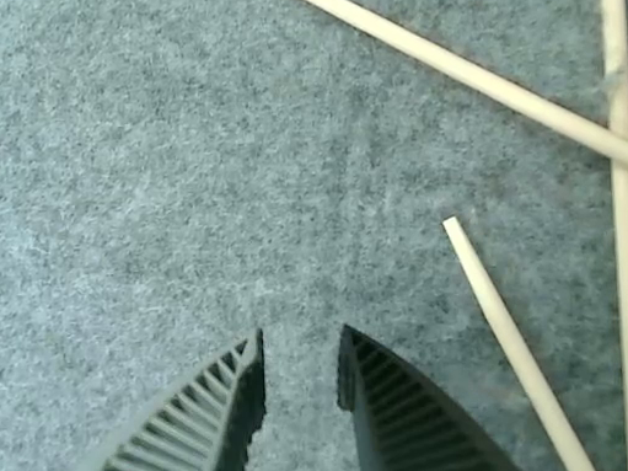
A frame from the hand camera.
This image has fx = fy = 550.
What's the z-distance of the point at column 245, row 3 from the camera (millimeters)? Leave out the unit. 186
What's the z-distance of the point at column 445, row 94 from the camera (millimeters)? Leave out the unit. 164
What's the z-distance of the point at column 579, row 449 from the camera (millimeters)? Leave out the unit. 136
